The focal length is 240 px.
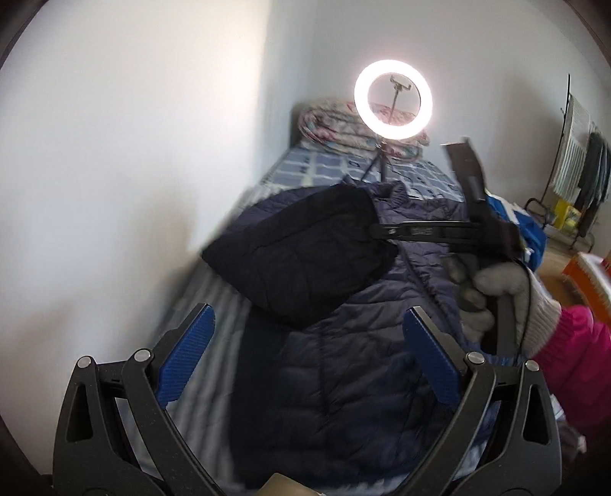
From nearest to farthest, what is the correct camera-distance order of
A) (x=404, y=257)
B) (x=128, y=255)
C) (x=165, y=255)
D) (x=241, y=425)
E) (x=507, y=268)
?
(x=507, y=268) → (x=241, y=425) → (x=128, y=255) → (x=165, y=255) → (x=404, y=257)

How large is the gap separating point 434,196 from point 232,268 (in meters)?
0.90

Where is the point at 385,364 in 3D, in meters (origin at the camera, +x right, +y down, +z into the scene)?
(0.103, 0.158, 0.260)

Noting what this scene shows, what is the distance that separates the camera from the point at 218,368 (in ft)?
0.84

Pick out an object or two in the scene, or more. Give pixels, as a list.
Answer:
- striped bed (214,305)
- ring light (393,102)
- sleeve (301,255)

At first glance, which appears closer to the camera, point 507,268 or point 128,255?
point 507,268

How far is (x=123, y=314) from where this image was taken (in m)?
0.23

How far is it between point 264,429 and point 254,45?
2.472 feet

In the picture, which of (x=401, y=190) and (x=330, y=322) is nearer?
(x=330, y=322)

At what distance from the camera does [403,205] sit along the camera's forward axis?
672mm

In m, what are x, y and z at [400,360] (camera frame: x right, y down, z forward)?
(0.123, 0.154, 0.260)

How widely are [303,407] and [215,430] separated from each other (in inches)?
4.22

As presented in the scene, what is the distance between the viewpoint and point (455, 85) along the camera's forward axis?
122.1 centimetres

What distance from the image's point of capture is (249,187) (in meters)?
0.71

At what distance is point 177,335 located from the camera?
0.265 feet

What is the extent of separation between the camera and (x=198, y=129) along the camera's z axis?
345 mm

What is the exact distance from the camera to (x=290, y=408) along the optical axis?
0.716 feet

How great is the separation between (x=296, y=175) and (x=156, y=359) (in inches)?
34.08
